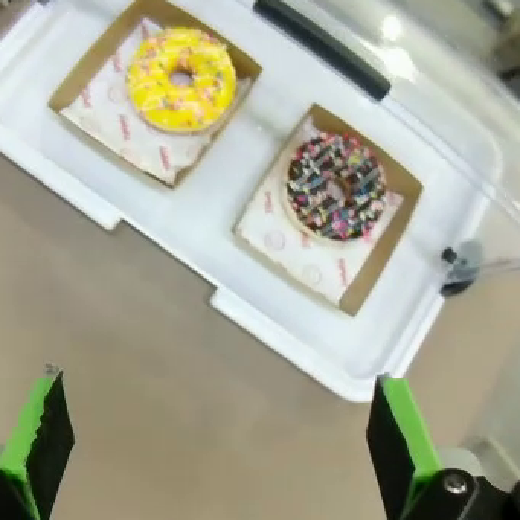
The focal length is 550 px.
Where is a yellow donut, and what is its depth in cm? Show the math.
Position in the image: (174, 109)
Opposite edges: (127, 80), (235, 80)
Apparent span = 235 - 127 = 108 px
Actual span: about 9.3 cm
Distance = focal length * actual span / apparent span = 550 * 9.3 / 108 = 47.4 cm
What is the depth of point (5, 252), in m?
0.453
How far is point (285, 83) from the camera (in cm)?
50.4
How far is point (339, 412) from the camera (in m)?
0.476
